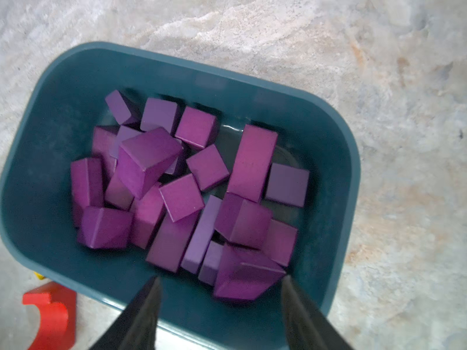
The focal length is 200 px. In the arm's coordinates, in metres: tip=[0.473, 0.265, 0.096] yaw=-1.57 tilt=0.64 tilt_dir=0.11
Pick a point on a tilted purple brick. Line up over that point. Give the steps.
Tilted purple brick: pixel (246, 272)
Where the gripper would land: (231, 265)
Offset right in the image: about 0.010 m
Offset up in the image: about -0.001 m
Image right, in the arm's axes = (cos(yaw), sin(yaw)) = (cos(-1.57), sin(-1.57)) = (0.001, -1.000)
Image up, in the arm's axes = (-sin(yaw), cos(yaw)) = (1.000, 0.001)
Move = offset right * image right + offset up * image up = 0.010 * (0.001, -1.000) + (-0.001) * (1.000, 0.001) = (-0.001, -0.010) m
Target = tip + move = (0.473, 0.265) + (-0.001, -0.010) = (0.472, 0.255) m
Distance to move = sqrt((-0.001)^2 + (-0.010)^2) = 0.010 m
Lined up before moving (within 0.02 m)? 0.010 < 0.02, so yes
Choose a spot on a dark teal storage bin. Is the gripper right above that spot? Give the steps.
Dark teal storage bin: pixel (49, 151)
Where the gripper would land: (231, 265)
Offset right in the image: about -0.143 m
Offset up in the image: about 0.076 m
Image right, in the arm's axes = (cos(yaw), sin(yaw)) = (cos(-1.57), sin(-1.57)) = (0.001, -1.000)
Image up, in the arm's axes = (-sin(yaw), cos(yaw)) = (1.000, 0.001)
Move = offset right * image right + offset up * image up = -0.143 * (0.001, -1.000) + 0.076 * (1.000, 0.001) = (0.076, 0.143) m
Target = tip + move = (0.473, 0.265) + (0.076, 0.143) = (0.549, 0.408) m
Distance to move = sqrt(0.076^2 + 0.143^2) = 0.162 m
Lined up (within 0.02 m)? 0.162 >= 0.02, so no
